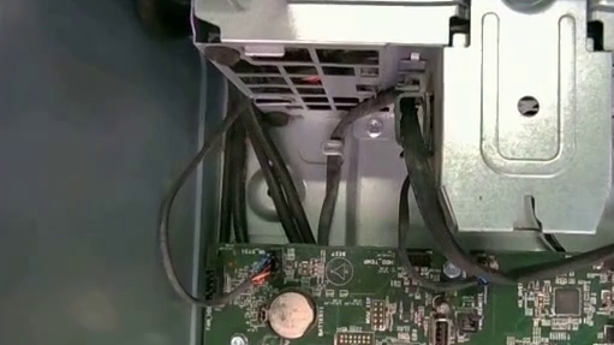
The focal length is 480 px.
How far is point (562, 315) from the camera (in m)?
0.213
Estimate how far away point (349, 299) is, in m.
0.214
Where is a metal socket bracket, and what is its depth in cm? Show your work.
Pixel: (523, 132)
Edge pixels: (443, 80), (610, 80)
Apparent size = 610 − 443 = 167 px
Physical size ≈ 4.8 cm
Depth = focal length × physical size ÷ apparent size = 480 × 4.8 ÷ 167 = 13.8 cm
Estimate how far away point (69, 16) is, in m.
0.115
